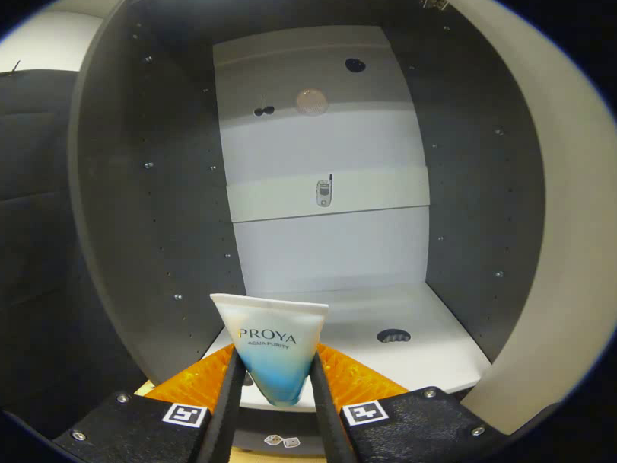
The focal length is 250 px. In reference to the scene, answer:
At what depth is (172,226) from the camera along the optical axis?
0.856 ft

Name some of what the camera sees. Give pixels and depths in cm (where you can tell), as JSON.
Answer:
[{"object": "higher shelf", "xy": [326, 194], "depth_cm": 41.1}, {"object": "white-and-blue tube", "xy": [273, 349]}, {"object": "white bottom shelf", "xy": [432, 357], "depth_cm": 24.6}, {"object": "cabinet", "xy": [151, 205], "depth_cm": 22.4}]

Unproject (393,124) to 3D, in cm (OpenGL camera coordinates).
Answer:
(14.9, 20.5, -36.9)

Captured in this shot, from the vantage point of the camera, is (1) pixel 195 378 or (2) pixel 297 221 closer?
(1) pixel 195 378

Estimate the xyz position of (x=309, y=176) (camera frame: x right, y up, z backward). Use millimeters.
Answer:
(3, 105, -404)

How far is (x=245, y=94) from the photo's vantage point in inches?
14.64

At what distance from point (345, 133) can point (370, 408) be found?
406 millimetres

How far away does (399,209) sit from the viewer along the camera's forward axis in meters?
0.411

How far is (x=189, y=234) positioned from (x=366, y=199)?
0.929ft

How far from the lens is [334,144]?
1.264ft

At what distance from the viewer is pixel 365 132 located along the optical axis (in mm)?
376

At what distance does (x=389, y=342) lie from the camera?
294 millimetres

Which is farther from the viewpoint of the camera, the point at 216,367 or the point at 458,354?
the point at 458,354

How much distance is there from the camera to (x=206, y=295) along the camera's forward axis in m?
0.323

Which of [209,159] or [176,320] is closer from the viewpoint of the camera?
[176,320]

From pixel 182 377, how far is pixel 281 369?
52mm

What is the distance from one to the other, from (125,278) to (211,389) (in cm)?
15.4

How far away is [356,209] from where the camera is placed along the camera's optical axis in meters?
0.416
